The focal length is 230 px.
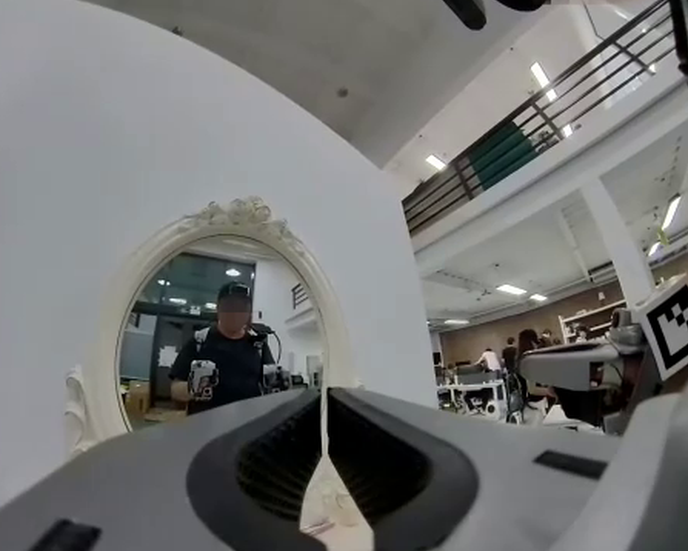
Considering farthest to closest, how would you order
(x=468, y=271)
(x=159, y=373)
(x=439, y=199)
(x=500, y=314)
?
(x=500, y=314) > (x=468, y=271) > (x=439, y=199) > (x=159, y=373)

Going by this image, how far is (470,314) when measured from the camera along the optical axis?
624.6 centimetres

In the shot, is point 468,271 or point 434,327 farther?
point 434,327

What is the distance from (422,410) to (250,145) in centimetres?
80.7

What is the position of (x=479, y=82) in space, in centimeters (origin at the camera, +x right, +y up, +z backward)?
(252.6, 344.5, -317.0)

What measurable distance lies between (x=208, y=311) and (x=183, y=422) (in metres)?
0.48

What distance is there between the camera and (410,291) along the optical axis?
873mm

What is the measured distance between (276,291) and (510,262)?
446.6 centimetres

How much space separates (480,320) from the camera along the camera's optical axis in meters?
6.10

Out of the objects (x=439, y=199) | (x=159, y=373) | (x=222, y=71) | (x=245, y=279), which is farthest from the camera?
(x=439, y=199)

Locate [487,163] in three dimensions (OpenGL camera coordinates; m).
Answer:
(1.959, 1.487, -2.730)

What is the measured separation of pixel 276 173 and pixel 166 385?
2.106 feet

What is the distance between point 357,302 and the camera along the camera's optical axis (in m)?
0.68

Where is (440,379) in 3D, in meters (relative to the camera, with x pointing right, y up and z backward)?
(2.704, -2.864, -5.963)

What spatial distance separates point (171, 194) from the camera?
45.1cm

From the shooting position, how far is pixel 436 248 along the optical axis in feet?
10.44

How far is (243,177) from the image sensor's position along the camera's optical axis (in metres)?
0.59

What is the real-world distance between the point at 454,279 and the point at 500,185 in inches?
83.72

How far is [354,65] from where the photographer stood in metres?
3.33

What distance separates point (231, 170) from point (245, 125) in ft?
0.81

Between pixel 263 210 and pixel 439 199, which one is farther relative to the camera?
pixel 439 199

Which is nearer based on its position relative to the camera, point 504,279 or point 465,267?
point 465,267

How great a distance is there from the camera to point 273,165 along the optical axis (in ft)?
2.21
